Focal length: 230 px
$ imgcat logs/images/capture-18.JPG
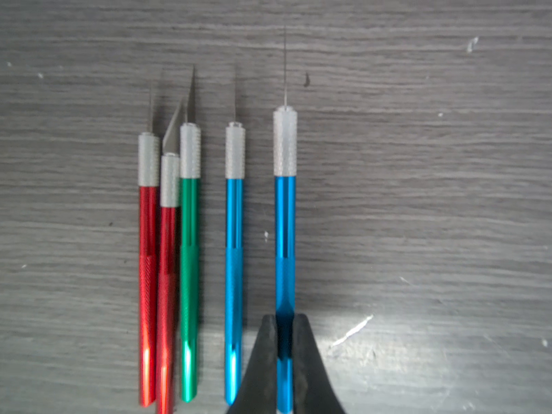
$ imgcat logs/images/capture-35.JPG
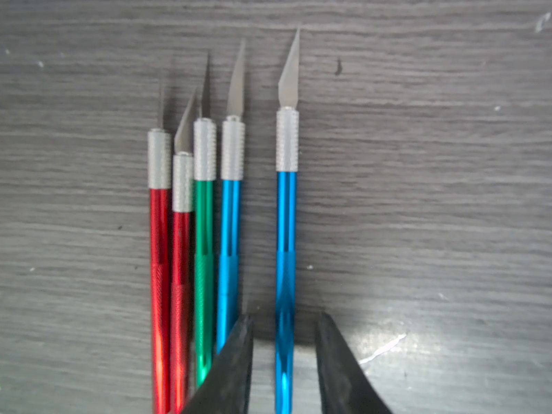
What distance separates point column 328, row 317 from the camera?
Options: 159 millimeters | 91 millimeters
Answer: 91 millimeters
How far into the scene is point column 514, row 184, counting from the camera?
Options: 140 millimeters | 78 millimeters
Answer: 78 millimeters
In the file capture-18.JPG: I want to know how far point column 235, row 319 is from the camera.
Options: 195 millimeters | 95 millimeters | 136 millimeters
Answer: 95 millimeters
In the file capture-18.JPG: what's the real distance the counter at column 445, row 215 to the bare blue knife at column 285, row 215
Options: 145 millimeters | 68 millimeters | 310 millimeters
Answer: 68 millimeters
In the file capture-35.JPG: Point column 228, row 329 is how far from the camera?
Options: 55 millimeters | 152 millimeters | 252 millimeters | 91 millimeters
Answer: 91 millimeters
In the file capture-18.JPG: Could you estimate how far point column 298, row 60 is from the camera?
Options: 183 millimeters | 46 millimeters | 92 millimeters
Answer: 92 millimeters
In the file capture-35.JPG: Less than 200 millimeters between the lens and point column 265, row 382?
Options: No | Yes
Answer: Yes
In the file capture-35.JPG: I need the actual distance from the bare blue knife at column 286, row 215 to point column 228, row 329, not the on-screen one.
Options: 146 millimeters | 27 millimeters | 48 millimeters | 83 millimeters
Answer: 48 millimeters
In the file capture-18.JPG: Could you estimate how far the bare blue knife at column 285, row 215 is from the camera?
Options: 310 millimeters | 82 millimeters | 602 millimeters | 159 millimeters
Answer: 82 millimeters
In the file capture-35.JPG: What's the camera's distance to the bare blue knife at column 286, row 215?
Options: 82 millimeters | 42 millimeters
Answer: 82 millimeters
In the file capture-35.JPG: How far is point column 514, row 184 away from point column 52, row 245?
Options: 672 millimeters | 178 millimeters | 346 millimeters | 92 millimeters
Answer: 178 millimeters
